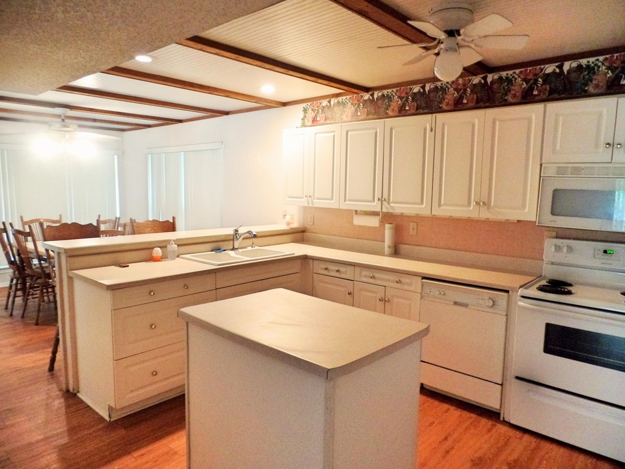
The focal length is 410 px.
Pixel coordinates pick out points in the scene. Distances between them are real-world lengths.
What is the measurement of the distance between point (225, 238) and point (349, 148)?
1339 millimetres

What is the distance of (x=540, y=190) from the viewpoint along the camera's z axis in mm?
2611

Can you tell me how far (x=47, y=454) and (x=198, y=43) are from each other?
8.14ft

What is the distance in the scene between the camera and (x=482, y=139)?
2818 millimetres

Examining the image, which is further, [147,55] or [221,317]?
[147,55]

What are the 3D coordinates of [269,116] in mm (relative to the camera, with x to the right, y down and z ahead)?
(-474, -1306, 4551)

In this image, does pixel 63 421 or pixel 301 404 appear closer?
pixel 301 404

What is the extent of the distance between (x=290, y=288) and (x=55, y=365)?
77.5 inches

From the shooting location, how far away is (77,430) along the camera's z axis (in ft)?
7.99

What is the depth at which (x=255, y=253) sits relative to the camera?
3.62m

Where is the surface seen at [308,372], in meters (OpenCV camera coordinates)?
(-0.01, 0.44, 1.29)

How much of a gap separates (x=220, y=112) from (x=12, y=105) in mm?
2302

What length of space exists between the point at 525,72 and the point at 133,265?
306cm

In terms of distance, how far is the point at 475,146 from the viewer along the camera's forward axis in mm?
2861

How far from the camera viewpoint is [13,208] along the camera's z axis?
18.7 feet

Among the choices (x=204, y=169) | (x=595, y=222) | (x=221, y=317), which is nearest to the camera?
(x=221, y=317)

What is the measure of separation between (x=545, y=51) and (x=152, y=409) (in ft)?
11.3

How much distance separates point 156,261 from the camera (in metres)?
3.08

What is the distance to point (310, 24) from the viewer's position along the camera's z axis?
2.27m

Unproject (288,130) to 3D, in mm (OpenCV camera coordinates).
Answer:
(-232, -1015, 4004)

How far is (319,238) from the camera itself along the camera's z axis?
4.23m

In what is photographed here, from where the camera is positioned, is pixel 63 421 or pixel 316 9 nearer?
pixel 316 9

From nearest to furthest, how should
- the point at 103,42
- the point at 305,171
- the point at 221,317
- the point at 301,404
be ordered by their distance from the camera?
the point at 301,404
the point at 221,317
the point at 103,42
the point at 305,171
